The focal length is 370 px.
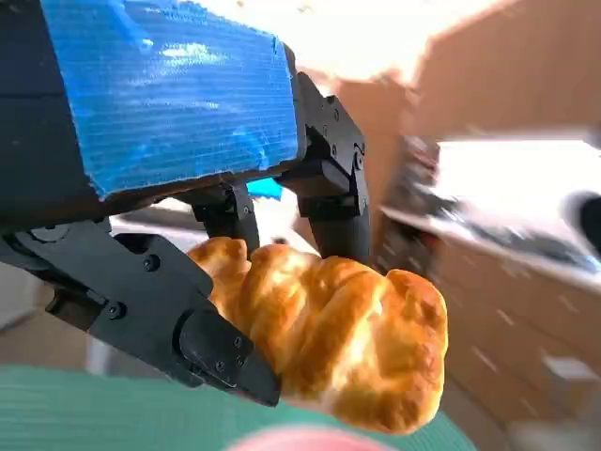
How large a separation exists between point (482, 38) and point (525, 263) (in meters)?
1.704

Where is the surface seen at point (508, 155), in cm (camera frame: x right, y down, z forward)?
(134.9, -46.6, 235.7)

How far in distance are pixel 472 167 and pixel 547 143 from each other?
592 millimetres

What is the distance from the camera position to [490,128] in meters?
2.340

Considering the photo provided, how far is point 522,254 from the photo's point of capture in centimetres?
188.0

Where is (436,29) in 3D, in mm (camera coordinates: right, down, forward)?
(1114, -1613, 2971)

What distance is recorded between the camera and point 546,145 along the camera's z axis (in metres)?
2.108

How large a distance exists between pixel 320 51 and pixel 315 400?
123.27 inches

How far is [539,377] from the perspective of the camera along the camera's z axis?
60.86 inches

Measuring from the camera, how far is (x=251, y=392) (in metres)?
0.118

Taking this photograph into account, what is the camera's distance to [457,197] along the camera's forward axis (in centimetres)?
269.1

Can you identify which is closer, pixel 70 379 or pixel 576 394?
pixel 70 379

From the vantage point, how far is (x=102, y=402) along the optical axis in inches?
15.42

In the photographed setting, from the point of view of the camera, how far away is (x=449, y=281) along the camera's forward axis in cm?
219.0

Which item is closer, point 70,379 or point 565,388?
point 70,379

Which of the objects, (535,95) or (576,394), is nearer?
(576,394)

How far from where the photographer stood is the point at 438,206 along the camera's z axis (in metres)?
2.817

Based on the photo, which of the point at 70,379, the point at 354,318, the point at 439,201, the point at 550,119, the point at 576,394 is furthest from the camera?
the point at 439,201

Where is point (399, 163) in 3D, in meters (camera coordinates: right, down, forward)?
(0.874, -0.565, 3.211)

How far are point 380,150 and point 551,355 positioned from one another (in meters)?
2.081

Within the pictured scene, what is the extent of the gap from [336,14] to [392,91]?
75.0cm

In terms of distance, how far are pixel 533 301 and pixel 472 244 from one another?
49.9cm

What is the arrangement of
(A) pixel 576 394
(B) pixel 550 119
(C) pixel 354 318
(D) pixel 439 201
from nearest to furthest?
(C) pixel 354 318 < (A) pixel 576 394 < (B) pixel 550 119 < (D) pixel 439 201
